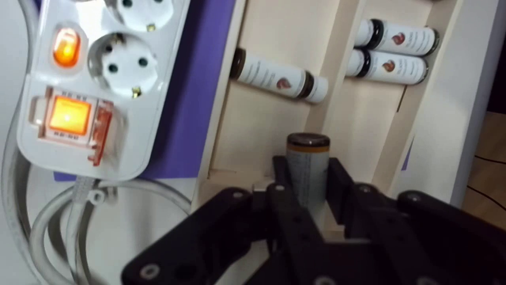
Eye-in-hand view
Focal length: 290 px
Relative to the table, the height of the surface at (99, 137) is 0.04 m.
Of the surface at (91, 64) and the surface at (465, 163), the surface at (91, 64) is higher.
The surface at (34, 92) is 0.04 m above the table.
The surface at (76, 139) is 0.04 m above the table.
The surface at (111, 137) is 0.04 m above the table.
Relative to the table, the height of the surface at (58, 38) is 0.04 m.
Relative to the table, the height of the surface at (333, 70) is 0.02 m.
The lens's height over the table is 0.24 m.
